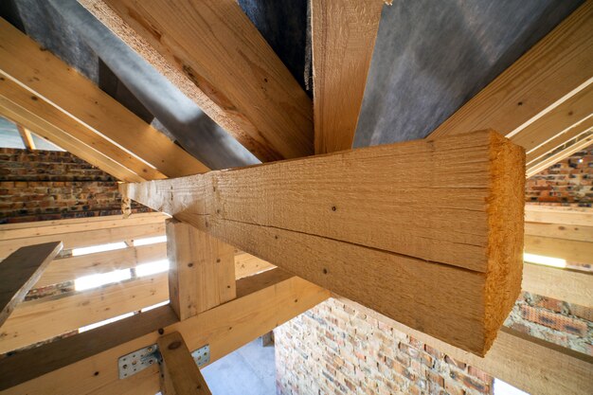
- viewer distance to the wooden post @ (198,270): 85.9 centimetres
